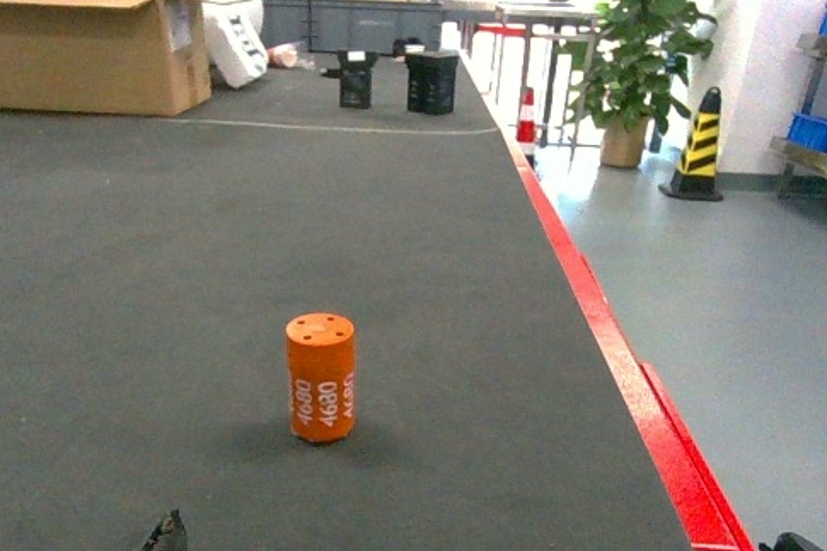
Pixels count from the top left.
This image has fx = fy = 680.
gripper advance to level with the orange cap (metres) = 0.30
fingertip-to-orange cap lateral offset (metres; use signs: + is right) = -0.06
